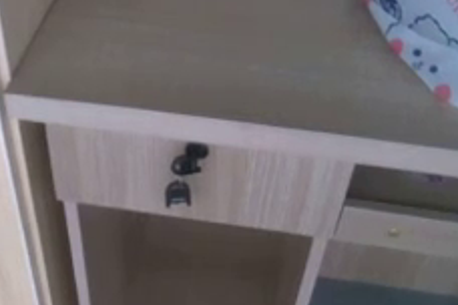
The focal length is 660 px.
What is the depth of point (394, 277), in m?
1.132
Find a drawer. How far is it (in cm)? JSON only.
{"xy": [262, 189], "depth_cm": 58.9}
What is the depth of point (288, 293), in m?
0.785
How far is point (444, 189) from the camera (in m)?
0.598
